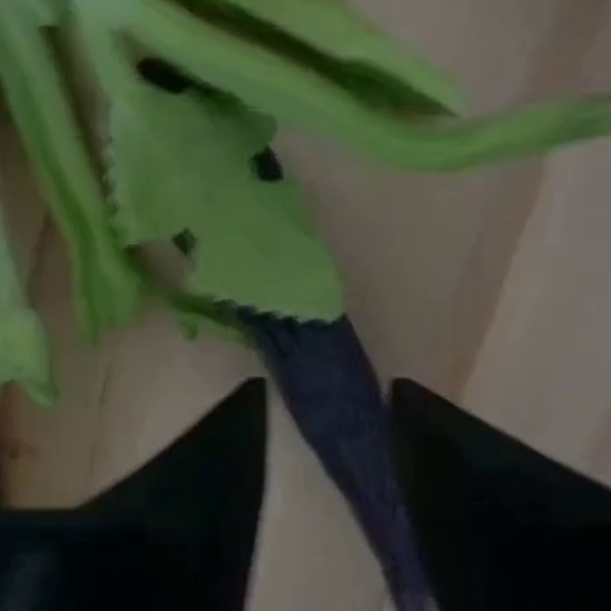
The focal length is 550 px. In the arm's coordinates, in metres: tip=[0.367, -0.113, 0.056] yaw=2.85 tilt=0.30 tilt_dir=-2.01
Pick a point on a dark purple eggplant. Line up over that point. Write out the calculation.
Dark purple eggplant: pixel (331, 416)
Going straight down, the gripper lands at: (313, 368)
Gap right in the picture: about 0.006 m
Gap up in the picture: about -0.014 m
Picture right, in the arm's axes = (cos(yaw), sin(yaw)) = (cos(2.85), sin(2.85)) = (-0.958, 0.287)
Picture up, in the arm's axes = (-sin(yaw), cos(yaw)) = (-0.287, -0.958)
Move = gap right * picture right + gap up * picture up = 0.006 * (-0.958, 0.287) + (-0.014) * (-0.287, -0.958) = (-0.002, 0.015) m
Goal = tip + move = (0.367, -0.113) + (-0.002, 0.015) = (0.365, -0.098) m
Distance to move = sqrt((-0.002)^2 + 0.015^2) = 0.015 m
Lined up to begin with (within 0.02 m)? 0.015 < 0.02, so yes
